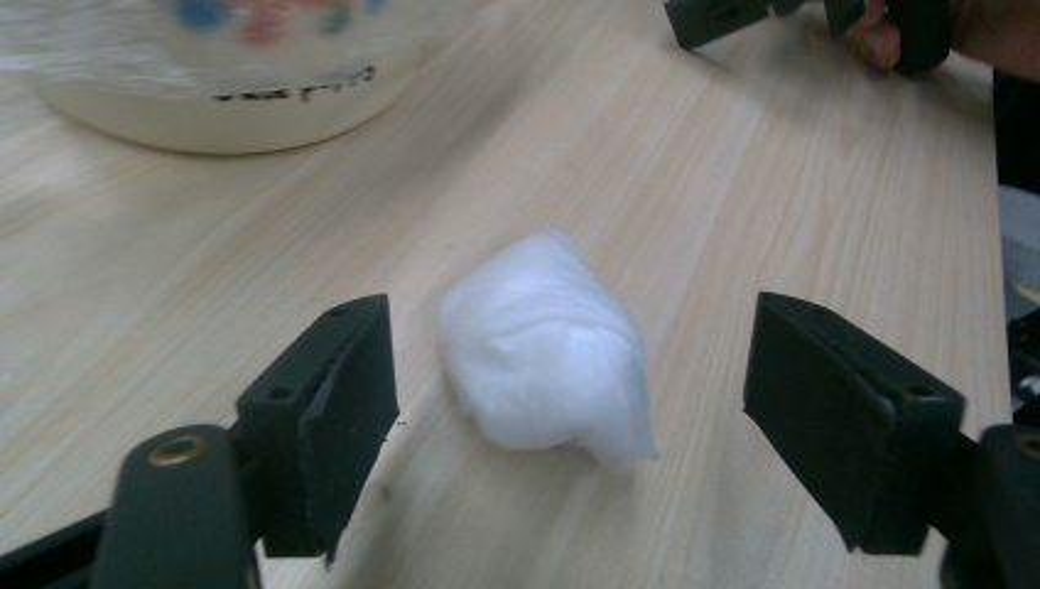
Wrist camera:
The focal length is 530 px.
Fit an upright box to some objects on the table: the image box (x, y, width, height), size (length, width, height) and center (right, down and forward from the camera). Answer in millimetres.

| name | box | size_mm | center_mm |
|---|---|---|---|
| white plastic bag bundle | [439, 231, 218, 240] | [60, 39, 32] | [3, 16, 128] |

